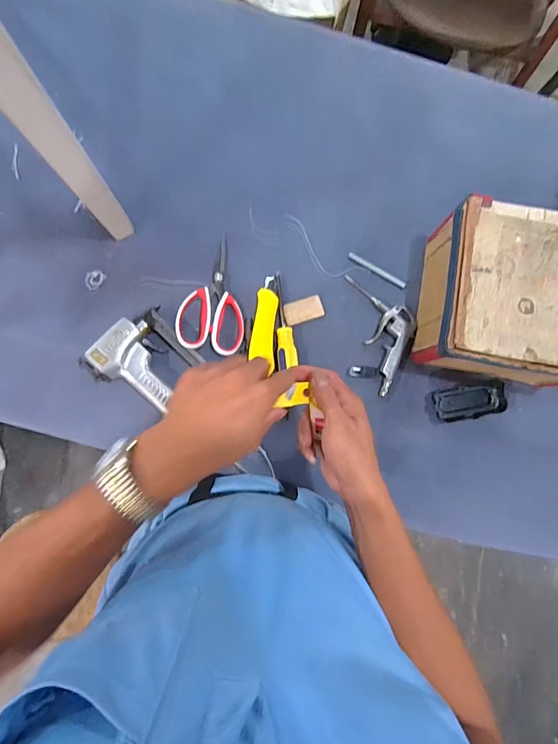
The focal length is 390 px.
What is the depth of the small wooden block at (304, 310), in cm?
61.1
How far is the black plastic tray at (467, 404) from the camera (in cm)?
60.9
